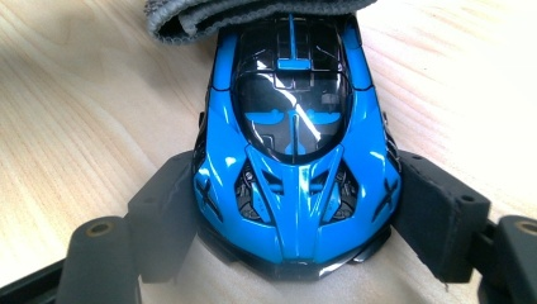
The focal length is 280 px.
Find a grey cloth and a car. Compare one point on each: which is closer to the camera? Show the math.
Grey cloth: at (184, 20), depth ~ 10.2 cm
Car: at (296, 166), depth ~ 7.5 cm
Compare the depths: 7.5 < 10.2
Closer: car
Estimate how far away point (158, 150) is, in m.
0.118
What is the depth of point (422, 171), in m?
0.074
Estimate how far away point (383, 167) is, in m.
0.074
